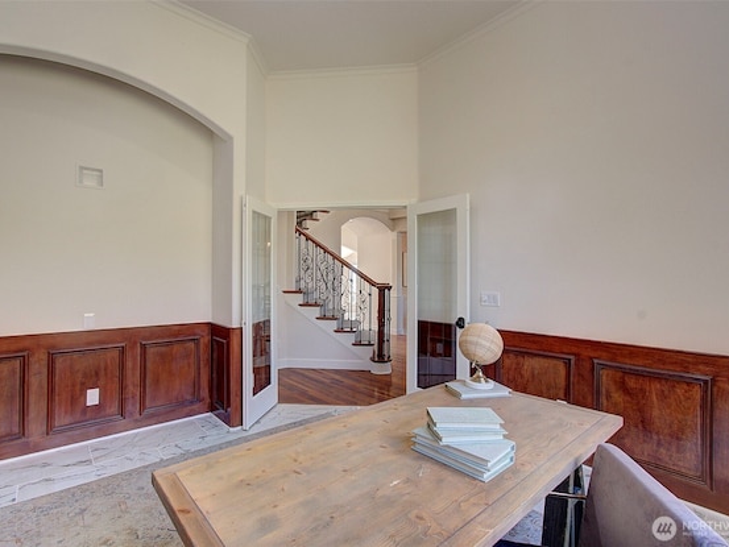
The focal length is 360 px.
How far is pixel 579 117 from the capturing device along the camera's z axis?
2662mm

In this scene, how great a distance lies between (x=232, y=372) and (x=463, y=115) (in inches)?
122

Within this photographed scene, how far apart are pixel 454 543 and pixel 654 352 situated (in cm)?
220

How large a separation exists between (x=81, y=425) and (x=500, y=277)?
358 cm

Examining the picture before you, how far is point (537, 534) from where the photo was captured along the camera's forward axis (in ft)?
6.46

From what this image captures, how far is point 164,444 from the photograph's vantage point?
2.86 m

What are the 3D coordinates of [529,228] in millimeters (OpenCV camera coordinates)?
(1279, -351, 2914)

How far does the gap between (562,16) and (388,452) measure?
3201 mm

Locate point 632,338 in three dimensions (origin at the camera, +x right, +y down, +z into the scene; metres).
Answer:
(1.72, 0.42, 2.43)

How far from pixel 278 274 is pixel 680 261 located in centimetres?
461

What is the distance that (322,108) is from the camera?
3832 millimetres

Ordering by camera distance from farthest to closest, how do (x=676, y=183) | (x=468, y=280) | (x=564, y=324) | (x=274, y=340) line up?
1. (x=274, y=340)
2. (x=468, y=280)
3. (x=564, y=324)
4. (x=676, y=183)

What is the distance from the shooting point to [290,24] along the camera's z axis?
3073 mm

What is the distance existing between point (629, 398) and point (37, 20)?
4.48 m

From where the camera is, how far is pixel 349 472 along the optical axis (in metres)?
1.10

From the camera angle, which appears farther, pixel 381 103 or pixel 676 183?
pixel 381 103

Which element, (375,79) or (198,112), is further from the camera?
(375,79)

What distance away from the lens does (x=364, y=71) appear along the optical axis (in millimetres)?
3775

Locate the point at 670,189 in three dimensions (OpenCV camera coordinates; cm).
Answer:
(184, -51, 229)

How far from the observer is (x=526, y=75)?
9.65 feet

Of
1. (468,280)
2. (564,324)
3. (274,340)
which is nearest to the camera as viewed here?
(564,324)

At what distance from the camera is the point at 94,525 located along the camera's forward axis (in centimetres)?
191

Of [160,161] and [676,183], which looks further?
[160,161]
